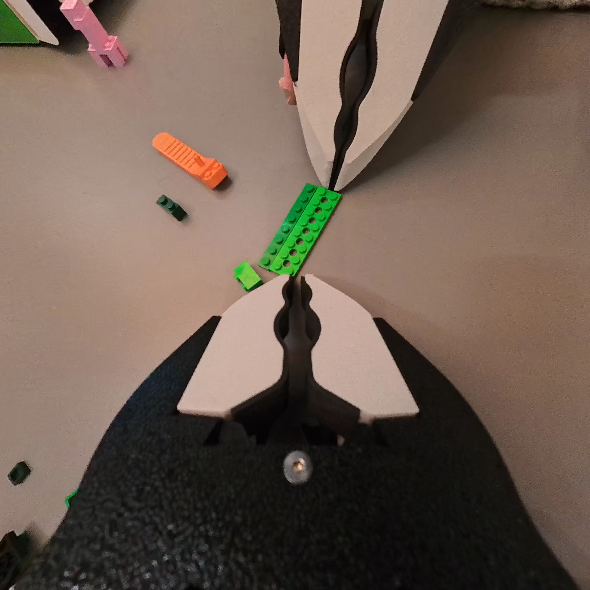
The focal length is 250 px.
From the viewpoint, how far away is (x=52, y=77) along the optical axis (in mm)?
233

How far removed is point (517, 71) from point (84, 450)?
0.360 m

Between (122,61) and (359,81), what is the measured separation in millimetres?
213

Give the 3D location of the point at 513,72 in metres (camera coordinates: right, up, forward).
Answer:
(0.149, 0.152, 0.169)

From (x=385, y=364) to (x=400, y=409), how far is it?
0.048ft

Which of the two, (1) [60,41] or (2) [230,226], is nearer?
(2) [230,226]

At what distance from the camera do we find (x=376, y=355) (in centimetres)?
8.0

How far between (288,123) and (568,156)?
177 mm

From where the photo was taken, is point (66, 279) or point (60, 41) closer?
point (66, 279)

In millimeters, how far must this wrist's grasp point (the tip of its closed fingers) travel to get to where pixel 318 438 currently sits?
84

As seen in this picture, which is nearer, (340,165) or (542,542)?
(542,542)

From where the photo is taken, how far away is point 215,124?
7.56 inches

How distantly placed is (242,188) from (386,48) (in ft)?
0.346

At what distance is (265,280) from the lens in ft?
0.496

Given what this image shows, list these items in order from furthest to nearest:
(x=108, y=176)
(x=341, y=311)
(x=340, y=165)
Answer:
(x=108, y=176) > (x=340, y=165) > (x=341, y=311)

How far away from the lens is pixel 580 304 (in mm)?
125

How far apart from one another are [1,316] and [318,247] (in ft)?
0.710

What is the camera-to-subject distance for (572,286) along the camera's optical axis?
5.04 inches

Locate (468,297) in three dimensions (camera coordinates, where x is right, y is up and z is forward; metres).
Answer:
(0.093, -0.001, 0.133)

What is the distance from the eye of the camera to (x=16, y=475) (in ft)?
0.444

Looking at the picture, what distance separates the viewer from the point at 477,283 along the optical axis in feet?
0.441

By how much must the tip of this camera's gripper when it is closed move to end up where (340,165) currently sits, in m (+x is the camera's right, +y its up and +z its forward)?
(0.026, 0.067, 0.002)

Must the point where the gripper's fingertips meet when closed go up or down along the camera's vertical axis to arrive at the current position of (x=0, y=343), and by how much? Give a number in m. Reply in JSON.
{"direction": "down", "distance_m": 0.041}

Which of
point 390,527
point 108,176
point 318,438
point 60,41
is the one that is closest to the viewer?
point 390,527

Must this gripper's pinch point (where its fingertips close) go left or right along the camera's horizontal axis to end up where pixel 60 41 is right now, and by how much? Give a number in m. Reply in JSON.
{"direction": "left", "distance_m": 0.235}

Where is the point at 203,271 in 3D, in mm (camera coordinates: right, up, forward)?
(-58, 15, 158)

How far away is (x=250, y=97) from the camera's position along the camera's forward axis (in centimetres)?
19.5
